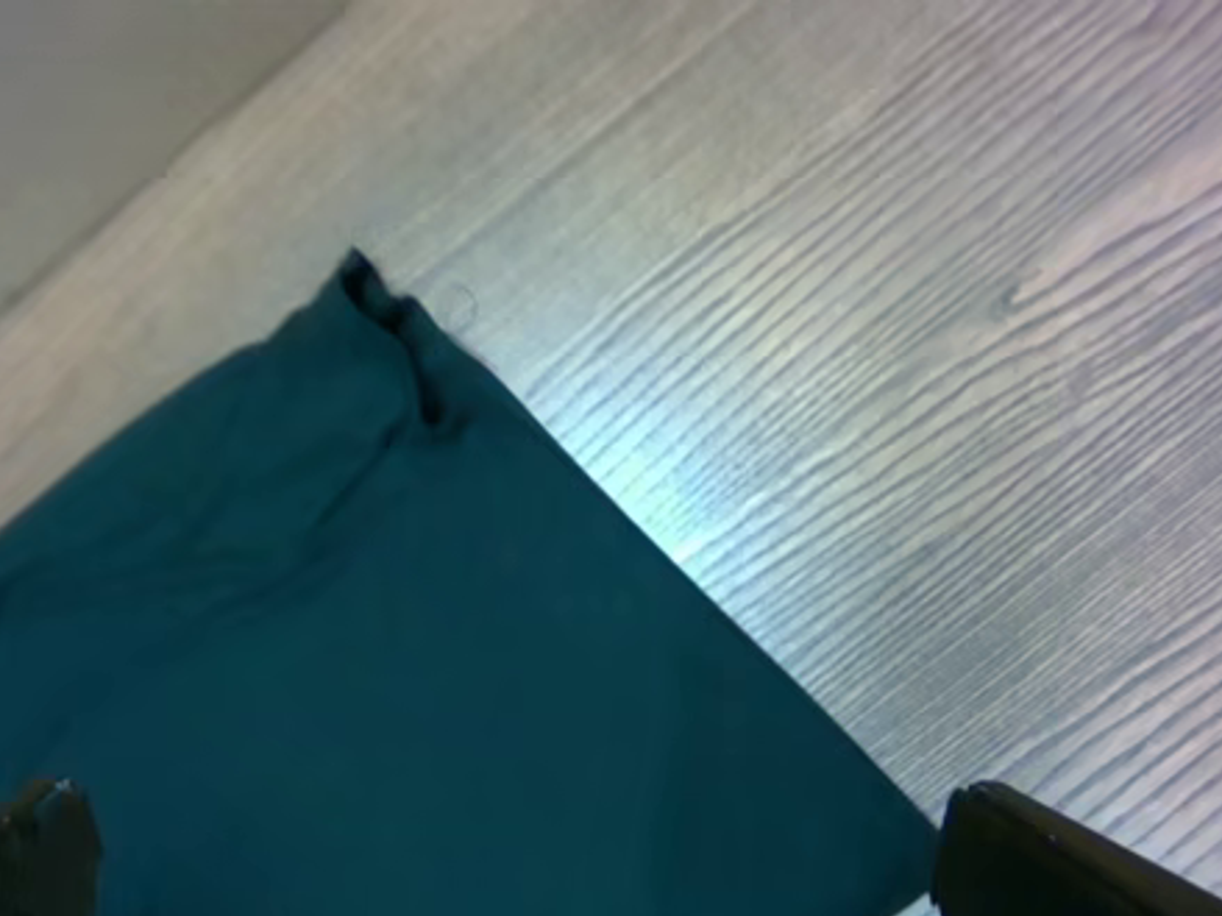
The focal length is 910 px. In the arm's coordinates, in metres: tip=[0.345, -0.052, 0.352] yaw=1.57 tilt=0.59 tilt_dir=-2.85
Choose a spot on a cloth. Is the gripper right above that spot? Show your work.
Cloth: at (463, 778)
Spot straight below the gripper: (659, 663)
Offset right in the image ≈ -0.100 m
Offset up in the image ≈ -0.059 m
Image right, in the arm's axes = (cos(yaw), sin(yaw)) = (cos(1.57), sin(1.57)) = (0.001, 1.000)
Image up, in the arm's axes = (-sin(yaw), cos(yaw)) = (-1.000, 0.001)
Move = offset right × image right + offset up × image up = -0.100 × (0.001, 1.000) + (-0.059) × (-1.000, 0.001) = (0.059, -0.100) m
Goal = tip + move = (0.345, -0.052) + (0.059, -0.100) = (0.404, -0.152) m
Distance to move = √(0.059² + (-0.100)²) = 0.116 m
Lined up (within 0.02 m)? 0.116 ≥ 0.02, so no
